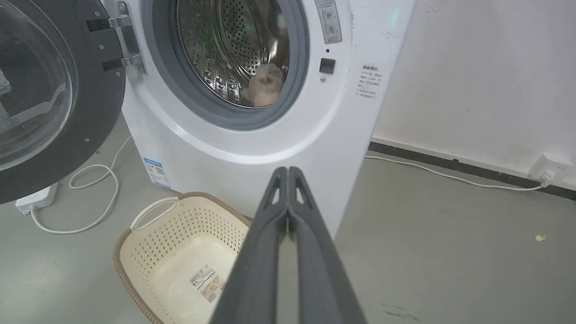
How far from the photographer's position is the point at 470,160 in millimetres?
894

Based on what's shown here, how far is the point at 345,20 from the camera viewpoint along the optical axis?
12.47 inches

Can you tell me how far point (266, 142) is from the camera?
1.638 ft

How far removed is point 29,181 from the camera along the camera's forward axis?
39.5cm

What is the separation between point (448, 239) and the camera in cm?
69.5

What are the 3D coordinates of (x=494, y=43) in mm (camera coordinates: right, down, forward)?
(622, -357, 671)

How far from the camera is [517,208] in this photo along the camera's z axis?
31.54 inches

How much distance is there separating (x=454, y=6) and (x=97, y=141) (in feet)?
3.283

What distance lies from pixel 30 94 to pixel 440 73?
3.370 feet

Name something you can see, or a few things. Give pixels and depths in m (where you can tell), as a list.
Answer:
- cream perforated basket (137, 238): 0.497 m
- white washing machine (245, 153): 0.538 m
- socket (548, 167)
- washing machine door (39, 96): 0.334 m

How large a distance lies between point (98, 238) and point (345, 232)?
71.0 centimetres

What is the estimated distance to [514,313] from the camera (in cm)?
53.5

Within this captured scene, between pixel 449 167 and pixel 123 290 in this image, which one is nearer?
pixel 123 290

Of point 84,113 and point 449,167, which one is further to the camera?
point 449,167

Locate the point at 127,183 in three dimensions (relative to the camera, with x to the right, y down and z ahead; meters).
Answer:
(-0.571, 0.076, 0.788)

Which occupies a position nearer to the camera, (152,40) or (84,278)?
(152,40)

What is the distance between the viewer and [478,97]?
2.517ft

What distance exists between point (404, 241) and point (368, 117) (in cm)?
48.8
